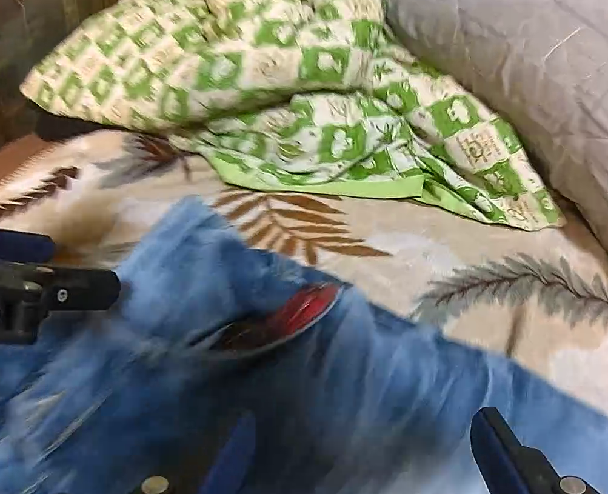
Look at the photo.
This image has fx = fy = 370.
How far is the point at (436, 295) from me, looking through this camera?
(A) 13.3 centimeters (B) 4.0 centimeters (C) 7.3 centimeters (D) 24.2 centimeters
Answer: D
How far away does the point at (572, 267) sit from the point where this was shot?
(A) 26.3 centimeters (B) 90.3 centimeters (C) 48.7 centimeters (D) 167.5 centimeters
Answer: A
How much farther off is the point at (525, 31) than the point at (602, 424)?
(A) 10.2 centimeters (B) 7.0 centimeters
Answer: A
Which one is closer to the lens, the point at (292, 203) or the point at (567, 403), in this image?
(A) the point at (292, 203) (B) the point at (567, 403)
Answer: B
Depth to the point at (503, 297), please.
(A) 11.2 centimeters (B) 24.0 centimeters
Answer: B
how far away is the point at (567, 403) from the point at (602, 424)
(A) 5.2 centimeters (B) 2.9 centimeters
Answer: B
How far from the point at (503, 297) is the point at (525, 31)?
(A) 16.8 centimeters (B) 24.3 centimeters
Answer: B
